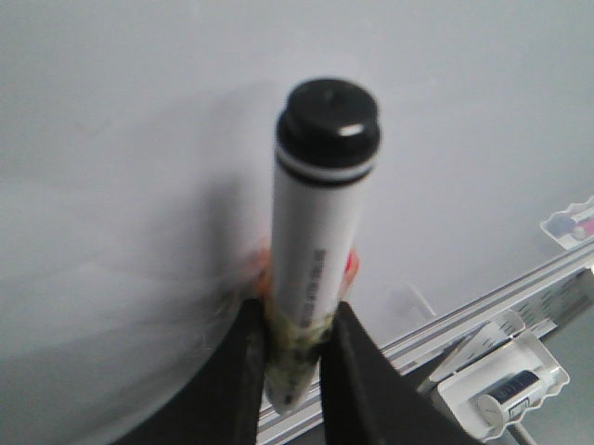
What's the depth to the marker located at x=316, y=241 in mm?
74 millimetres

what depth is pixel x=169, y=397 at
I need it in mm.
138 millimetres

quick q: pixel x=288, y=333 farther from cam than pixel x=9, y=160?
yes

